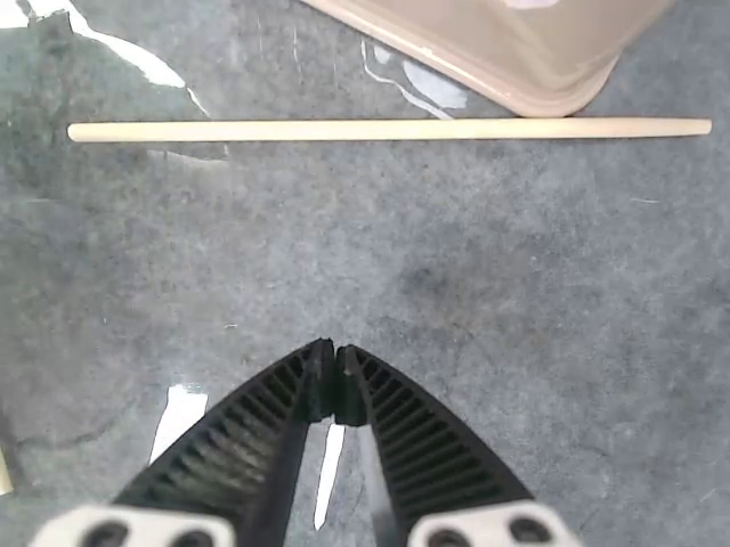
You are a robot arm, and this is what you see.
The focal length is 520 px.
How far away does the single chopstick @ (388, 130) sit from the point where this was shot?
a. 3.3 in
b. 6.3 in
b
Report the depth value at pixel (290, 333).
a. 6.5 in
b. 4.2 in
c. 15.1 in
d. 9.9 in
a
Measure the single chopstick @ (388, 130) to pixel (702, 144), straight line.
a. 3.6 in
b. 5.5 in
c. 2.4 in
a
